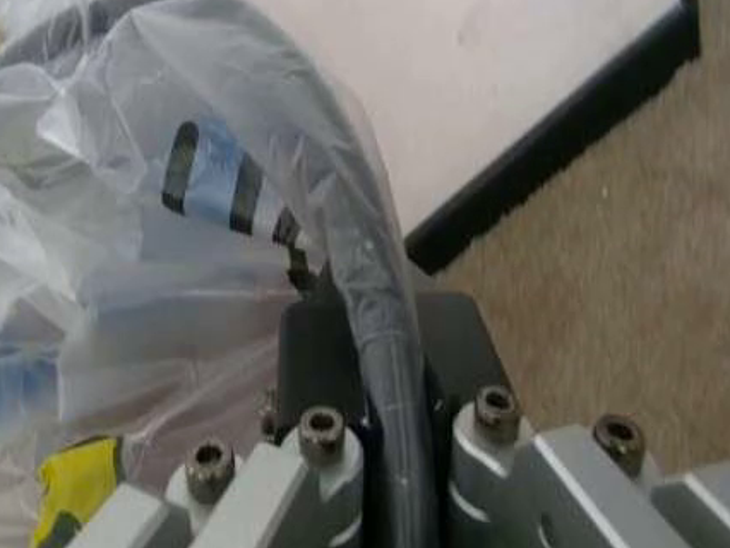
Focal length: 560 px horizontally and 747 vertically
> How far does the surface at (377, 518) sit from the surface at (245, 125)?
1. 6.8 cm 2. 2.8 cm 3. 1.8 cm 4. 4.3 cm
1
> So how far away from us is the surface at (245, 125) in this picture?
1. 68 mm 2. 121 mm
2
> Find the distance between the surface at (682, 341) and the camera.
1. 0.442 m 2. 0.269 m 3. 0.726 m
1
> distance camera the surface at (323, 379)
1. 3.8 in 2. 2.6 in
1
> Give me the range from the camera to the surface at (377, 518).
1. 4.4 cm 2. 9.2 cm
2
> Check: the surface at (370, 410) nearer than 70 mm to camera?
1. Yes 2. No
2
